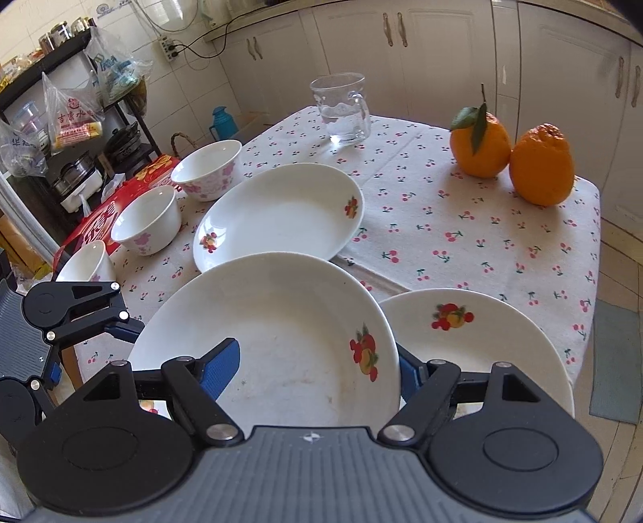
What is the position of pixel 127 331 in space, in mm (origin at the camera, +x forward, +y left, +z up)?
(185, 133, -39)

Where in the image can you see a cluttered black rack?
[63, 56]

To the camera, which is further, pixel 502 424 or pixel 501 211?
pixel 501 211

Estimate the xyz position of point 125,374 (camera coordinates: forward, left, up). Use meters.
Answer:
(0.075, 0.057, -0.030)

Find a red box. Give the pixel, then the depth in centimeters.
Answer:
(121, 201), 59.9 centimeters

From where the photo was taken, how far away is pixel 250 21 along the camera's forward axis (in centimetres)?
108.3

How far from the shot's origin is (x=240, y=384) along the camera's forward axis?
6.22 inches

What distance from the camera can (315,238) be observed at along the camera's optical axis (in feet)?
1.012

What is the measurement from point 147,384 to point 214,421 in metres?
0.036

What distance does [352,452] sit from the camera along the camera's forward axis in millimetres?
51

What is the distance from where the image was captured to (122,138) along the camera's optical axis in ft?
3.840

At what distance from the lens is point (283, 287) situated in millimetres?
173

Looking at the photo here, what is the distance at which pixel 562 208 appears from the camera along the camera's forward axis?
0.249 metres

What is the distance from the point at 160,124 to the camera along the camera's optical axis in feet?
4.749

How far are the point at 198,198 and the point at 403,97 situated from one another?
1.017m

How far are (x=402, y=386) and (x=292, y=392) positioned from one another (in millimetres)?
62

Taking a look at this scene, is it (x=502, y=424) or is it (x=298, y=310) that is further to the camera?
(x=298, y=310)

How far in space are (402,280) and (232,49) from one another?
180.9 cm

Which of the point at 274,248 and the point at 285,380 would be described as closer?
the point at 285,380
